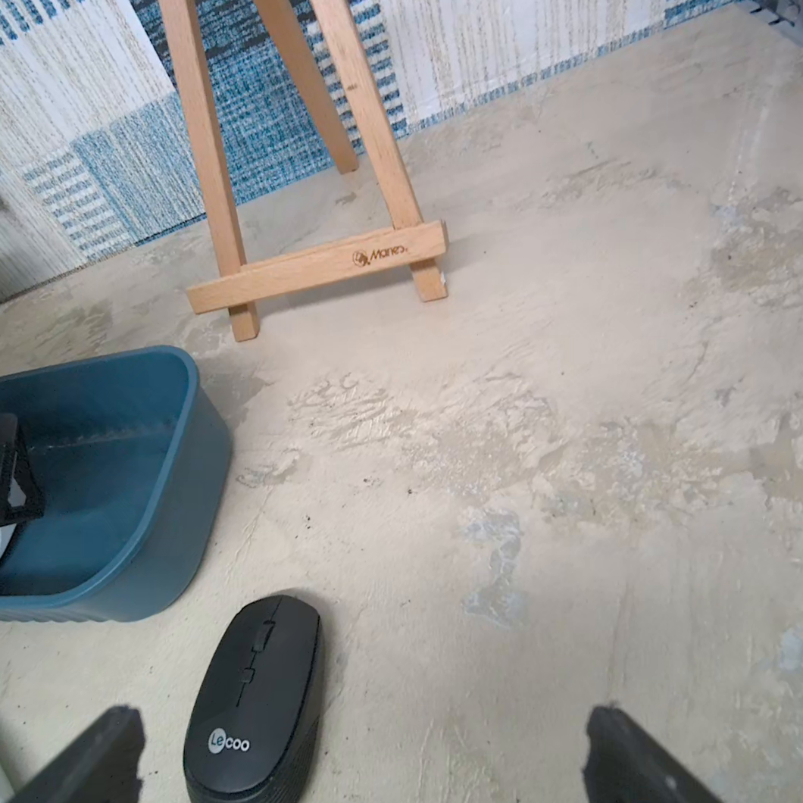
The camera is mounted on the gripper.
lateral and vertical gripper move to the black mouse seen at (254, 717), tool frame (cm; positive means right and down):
(-5.0, 11.5)
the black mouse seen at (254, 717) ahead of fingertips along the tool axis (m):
0.092
